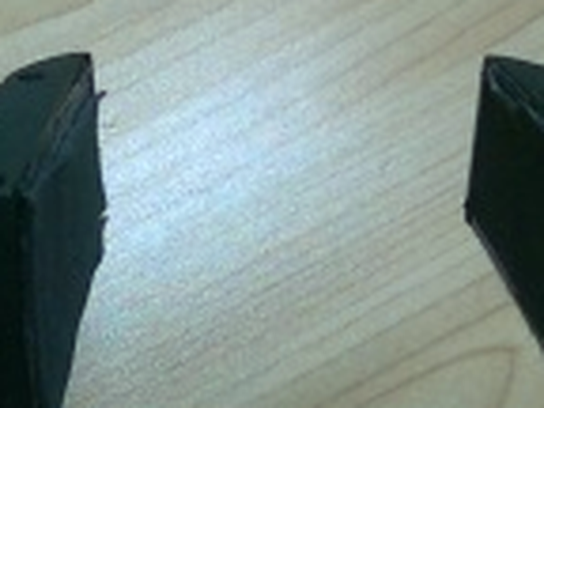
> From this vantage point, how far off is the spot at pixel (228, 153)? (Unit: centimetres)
15.6 centimeters
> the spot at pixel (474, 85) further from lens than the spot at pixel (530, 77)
Yes
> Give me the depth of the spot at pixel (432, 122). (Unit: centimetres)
17.3 centimeters
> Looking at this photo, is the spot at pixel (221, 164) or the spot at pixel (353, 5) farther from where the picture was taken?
The spot at pixel (353, 5)
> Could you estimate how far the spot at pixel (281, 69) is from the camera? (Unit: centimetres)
16.7 centimeters
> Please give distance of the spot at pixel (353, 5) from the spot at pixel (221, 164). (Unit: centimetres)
5.2 centimeters
